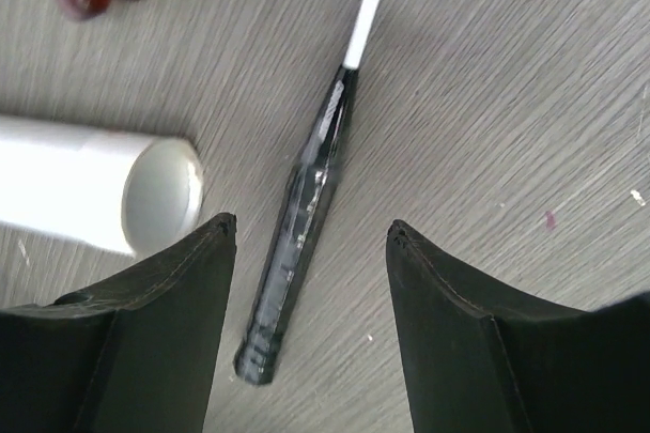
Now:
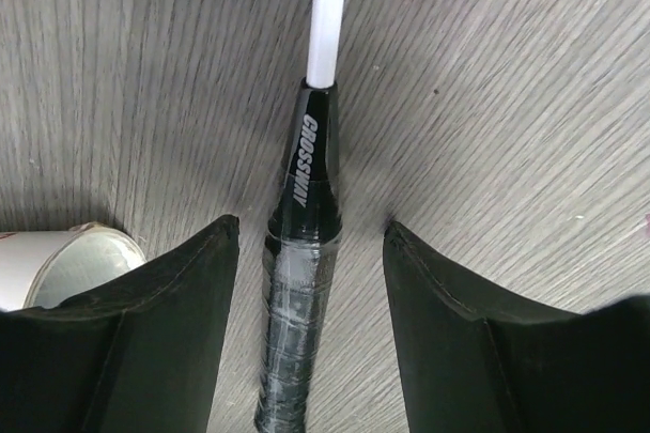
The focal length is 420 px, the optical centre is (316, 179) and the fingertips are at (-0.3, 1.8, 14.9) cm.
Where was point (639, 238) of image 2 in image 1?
[543, 232]
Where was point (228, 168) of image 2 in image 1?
[281, 124]
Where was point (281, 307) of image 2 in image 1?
[287, 230]
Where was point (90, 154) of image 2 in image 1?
[200, 96]
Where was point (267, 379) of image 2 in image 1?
[259, 300]
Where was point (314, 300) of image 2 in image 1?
[312, 222]
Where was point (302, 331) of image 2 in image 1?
[297, 252]
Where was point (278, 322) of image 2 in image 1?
[282, 242]
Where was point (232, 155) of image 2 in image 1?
[287, 115]
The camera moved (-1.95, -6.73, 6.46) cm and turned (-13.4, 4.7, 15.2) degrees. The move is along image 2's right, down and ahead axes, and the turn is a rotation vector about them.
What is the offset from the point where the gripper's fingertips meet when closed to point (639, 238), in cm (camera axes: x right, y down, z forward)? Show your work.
Same point in image 1: (543, 232)
Lens distortion: small
Without the rotation = (543, 232) rotated by (13.4, -4.7, -15.2) degrees = (496, 79)
Disparity in y = 79 - 238 = -159 px
Pixels from centre = 79 - 179 = -100 px
Depth = (focal length × move down - pixels from centre × move ahead) / disparity = (420 × (-6.73) - (-100) × 6.46) / (-159) = (-2826.6 - (-646)) / (-159) = -2180.6 / (-159) = 13.7 cm
Right of the camera ≈ 10.7 cm
Down from the camera ≈ 2.0 cm
From the fingertips = (right, down, depth) - fingertips = (10.7, 2.0, 13.7) - (-0.3, 1.8, 14.9) = (11.0, 0.2, -1.2) cm
Between the fingers? no
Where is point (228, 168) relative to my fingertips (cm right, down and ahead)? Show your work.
Same point in image 1: (281, 124)
Lens distortion: small
Without the rotation = (281, 124) rotated by (13.4, -4.7, -15.2) degrees = (215, 36)
Disparity in y = 36 - 168 = -132 px
Pixels from centre = 36 - 179 = -143 px
Depth = (focal length × move down - pixels from centre × move ahead) / disparity = (420 × (-6.73) - (-143) × 6.46) / (-132) = (-2826.6 - (-923.78)) / (-132) = -1902.82 / (-132) = 14.4 cm
Right of the camera = (x - centre x) × depth / focal length = (228 - 316) × 14.4 / 420 = -3.0 cm
Down from the camera = (y - centre y) × depth / focal length = (168 - 179) × 14.4 / 420 = -0.4 cm
From the fingertips = (right, down, depth) - fingertips = (-3.0, -0.4, 14.4) - (-0.3, 1.8, 14.9) = (-2.7, -2.2, -0.5) cm
Between the fingers? maybe
